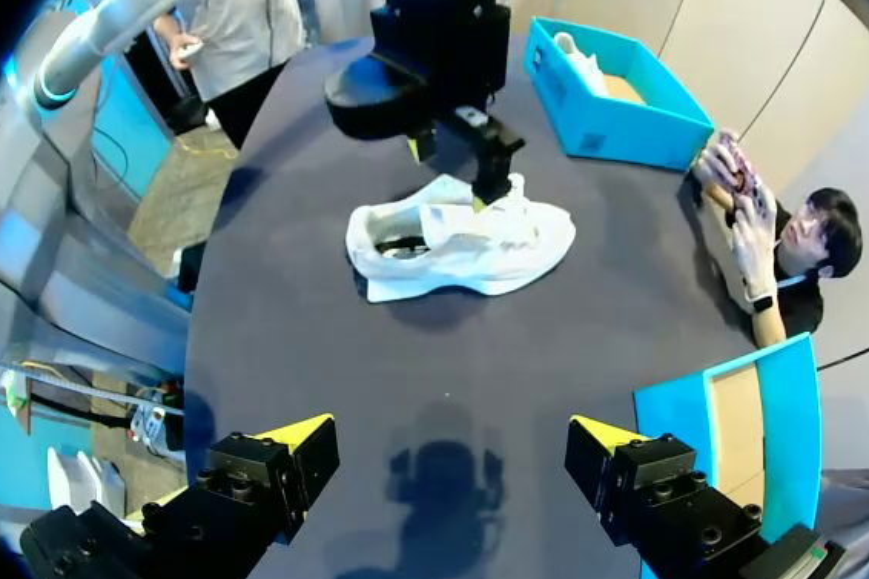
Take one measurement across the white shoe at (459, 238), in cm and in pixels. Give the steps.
Real size ≈ 12.3 cm
Edge pixels: (456, 180), (463, 286)
Size in the image = sqrt((463 - 456)^2 + (286 - 180)^2) = 106 px
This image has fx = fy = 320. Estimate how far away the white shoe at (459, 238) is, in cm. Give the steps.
Depth = focal length * real size / size in the image = 320 * 12.3 / 106 = 37.1 cm
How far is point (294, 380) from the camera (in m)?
0.369
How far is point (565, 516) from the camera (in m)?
0.317
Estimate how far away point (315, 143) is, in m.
0.515
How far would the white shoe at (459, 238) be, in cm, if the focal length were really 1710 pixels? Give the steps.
Depth = focal length * real size / size in the image = 1710 * 12.3 / 106 = 198.4 cm
